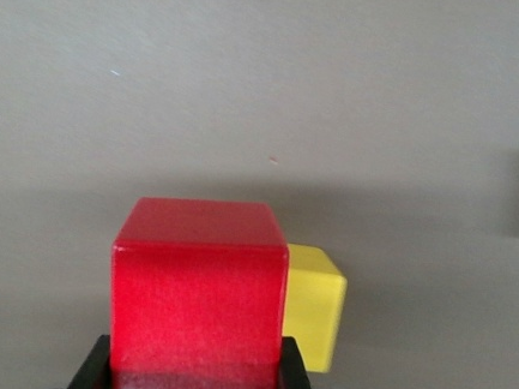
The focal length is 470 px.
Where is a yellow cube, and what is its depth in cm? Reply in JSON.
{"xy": [318, 306], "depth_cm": 21.2}
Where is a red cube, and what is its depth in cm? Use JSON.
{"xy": [199, 301], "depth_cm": 13.3}
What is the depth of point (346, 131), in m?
0.253
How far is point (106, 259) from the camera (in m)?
0.261
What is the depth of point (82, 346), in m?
0.269
